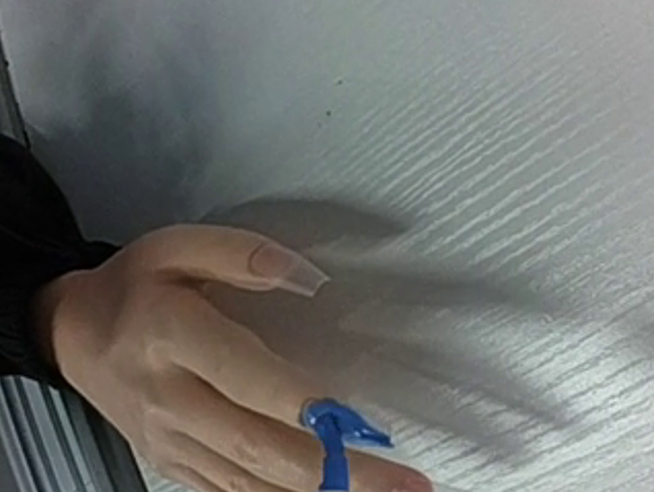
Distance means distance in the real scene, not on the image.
The segment joining the point at (301, 9) and the point at (247, 455) has a length of 15 cm.
The segment joining the point at (315, 161) and the point at (332, 340) has a length of 6 cm.
The segment joining the point at (457, 470) and the point at (155, 365) has a length of 10 cm.
The camera is separated from the point at (247, 455) by 19 cm.
The point at (315, 161) has a depth from the camera of 24 cm.
The point at (352, 330) appears at a camera distance of 23 cm.
From the viewpoint of this photo, the point at (155, 365) is 21 cm away.
From the lens, the point at (457, 470) is about 21 cm away.
